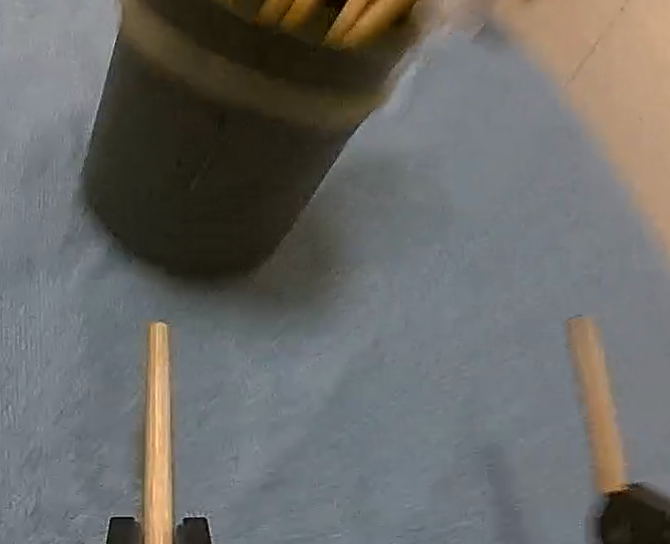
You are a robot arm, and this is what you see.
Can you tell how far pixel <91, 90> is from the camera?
I'd say 239 millimeters.
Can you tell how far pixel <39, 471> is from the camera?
I'd say 139 millimeters.
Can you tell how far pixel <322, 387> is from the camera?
I'd say 199 millimeters.
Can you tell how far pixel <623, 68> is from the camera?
I'd say 584 millimeters.
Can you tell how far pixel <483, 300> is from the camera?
I'd say 270 millimeters.
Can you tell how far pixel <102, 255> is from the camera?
I'd say 190 millimeters.
